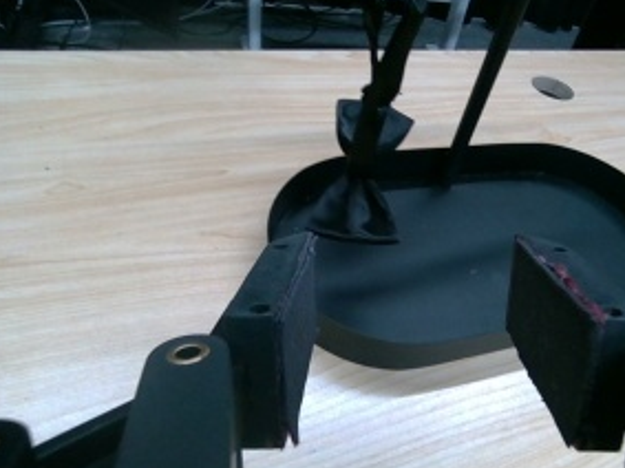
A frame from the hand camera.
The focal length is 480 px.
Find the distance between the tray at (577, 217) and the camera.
approximately 360 millimeters
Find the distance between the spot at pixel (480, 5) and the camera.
approximately 2117 millimeters
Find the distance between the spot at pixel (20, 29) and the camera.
approximately 1463 millimeters
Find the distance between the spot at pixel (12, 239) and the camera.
approximately 298 millimeters
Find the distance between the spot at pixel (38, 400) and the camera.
approximately 235 millimeters
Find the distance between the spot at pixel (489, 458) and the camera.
approximately 230 millimeters
